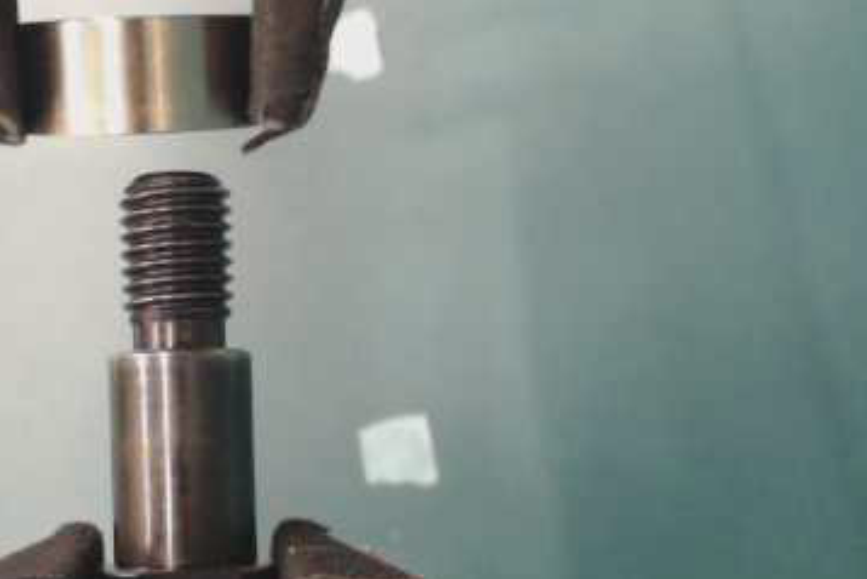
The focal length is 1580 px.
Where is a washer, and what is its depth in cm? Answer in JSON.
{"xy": [146, 78], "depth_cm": 13.1}
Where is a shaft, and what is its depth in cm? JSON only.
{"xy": [178, 461], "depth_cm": 15.8}
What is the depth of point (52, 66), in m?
0.13
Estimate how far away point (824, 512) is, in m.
0.25
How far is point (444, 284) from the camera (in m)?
0.28
